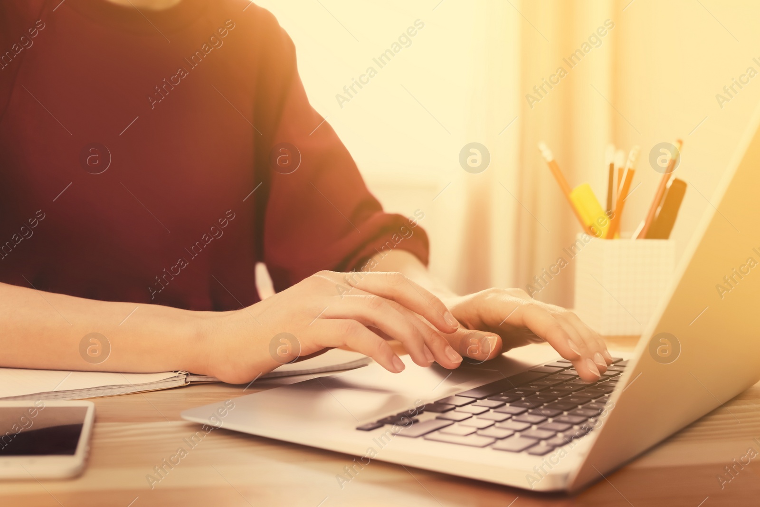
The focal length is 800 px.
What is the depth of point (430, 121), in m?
1.079
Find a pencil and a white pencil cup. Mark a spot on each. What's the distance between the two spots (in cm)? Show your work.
Pencil: pixel (660, 191), depth ~ 74.4 cm
White pencil cup: pixel (621, 282), depth ~ 73.9 cm
Difference across the image ~ 9.3 cm
Depth difference = 74.4 - 73.9 = 0.5 cm
Total distance = sqrt(difference across the image**2 + depth difference**2) = sqrt(9.3**2 + 0.5**2) = 9.3 cm
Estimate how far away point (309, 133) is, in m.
0.850
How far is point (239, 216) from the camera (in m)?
0.845
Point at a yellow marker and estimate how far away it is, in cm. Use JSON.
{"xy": [590, 210], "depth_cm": 79.6}
